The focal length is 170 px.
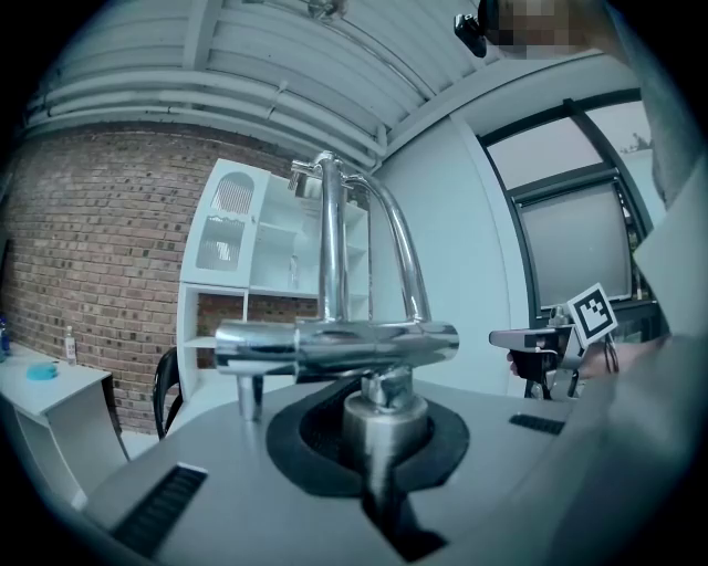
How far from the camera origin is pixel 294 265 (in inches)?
35.99

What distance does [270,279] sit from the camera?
943mm

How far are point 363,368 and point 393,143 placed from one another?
181.4cm

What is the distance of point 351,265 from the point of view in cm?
121.9

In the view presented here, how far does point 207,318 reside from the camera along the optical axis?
0.742 metres

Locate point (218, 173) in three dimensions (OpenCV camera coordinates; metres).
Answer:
(-0.676, -0.551, 0.585)

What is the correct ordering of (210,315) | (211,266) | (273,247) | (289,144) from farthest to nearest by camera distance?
(289,144)
(273,247)
(210,315)
(211,266)

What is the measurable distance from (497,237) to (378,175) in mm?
1348

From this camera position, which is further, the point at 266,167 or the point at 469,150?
the point at 266,167

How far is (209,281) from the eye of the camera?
21.91 inches

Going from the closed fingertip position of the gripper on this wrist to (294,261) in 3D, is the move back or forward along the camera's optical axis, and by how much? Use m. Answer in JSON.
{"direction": "forward", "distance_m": 0.804}

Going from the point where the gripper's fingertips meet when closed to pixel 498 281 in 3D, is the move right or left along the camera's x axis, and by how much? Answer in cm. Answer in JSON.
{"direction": "right", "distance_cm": 74.9}

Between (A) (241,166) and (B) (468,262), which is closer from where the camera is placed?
(A) (241,166)

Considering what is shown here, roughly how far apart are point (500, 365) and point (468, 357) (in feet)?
0.607

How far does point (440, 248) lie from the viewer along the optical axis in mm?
1024

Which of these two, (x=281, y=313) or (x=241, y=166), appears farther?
(x=281, y=313)

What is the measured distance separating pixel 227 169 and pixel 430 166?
1.376m

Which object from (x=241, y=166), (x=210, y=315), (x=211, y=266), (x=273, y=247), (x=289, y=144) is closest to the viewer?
(x=211, y=266)

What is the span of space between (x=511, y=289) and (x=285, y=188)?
1363mm

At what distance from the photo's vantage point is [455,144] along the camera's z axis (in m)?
0.917

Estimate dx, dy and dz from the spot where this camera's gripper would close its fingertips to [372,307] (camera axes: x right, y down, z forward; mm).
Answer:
(134, 153, 1379)

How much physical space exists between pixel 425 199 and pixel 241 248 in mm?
1241

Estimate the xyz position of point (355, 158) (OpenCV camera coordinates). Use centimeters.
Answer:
(-0.7, -112.2, 126.9)

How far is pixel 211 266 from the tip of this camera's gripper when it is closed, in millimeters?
781

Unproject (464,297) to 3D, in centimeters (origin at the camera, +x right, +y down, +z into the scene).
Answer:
(63.1, 7.6, 88.0)

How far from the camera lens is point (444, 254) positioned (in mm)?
1004

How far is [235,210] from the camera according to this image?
2.105 ft
